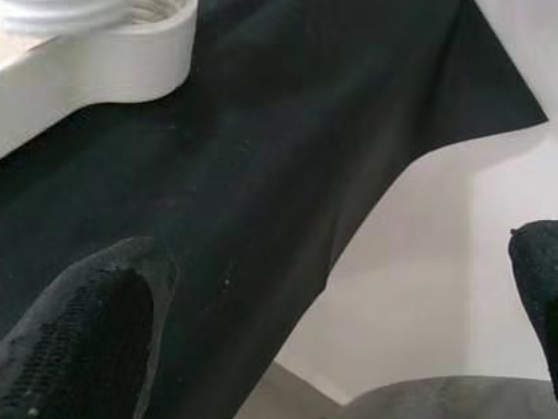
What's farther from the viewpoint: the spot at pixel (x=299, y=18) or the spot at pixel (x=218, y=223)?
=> The spot at pixel (x=299, y=18) is the farther one.
